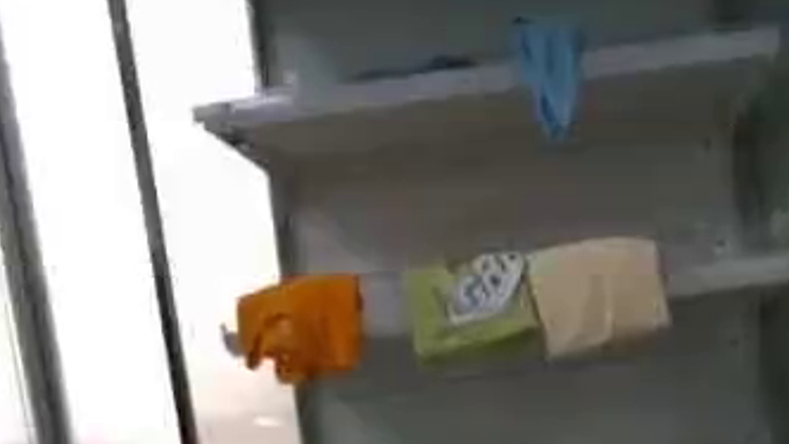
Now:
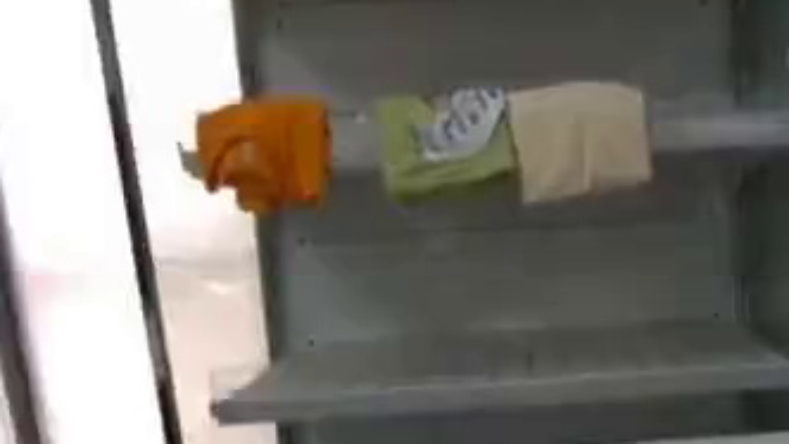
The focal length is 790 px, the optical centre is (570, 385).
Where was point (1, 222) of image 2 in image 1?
[59, 397]
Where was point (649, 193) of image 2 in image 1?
[669, 334]
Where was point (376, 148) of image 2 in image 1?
[405, 314]
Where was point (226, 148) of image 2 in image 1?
[265, 327]
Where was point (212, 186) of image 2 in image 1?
[253, 361]
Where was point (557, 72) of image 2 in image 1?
[573, 223]
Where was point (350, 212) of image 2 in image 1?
[384, 368]
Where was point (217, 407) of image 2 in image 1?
out of view
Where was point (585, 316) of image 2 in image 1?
out of view
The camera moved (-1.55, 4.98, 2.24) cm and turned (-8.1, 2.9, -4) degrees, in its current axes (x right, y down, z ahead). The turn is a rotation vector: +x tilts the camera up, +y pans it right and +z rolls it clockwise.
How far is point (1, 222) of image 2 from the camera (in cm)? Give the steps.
Match in image 1: (59, 397)
Lens distortion: too large to triangulate
Estimated depth: about 172.5 cm
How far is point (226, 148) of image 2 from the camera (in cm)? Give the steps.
Match in image 1: (265, 327)
Lens distortion: small
Without the rotation = (265, 327) rotated by (8.1, -2.9, 4) degrees = (219, 187)
Shift in y = 187 - 148 = 39 px
Pixels from centre = 187 - 385 = -198 px
Depth = (focal length * move down - pixels from centre * move ahead) / shift = (790 * 4.98 - (-198) * 2.24) / 39 = (3934.2 - (-443.52)) / 39 = 4377.72 / 39 = 112.2 cm
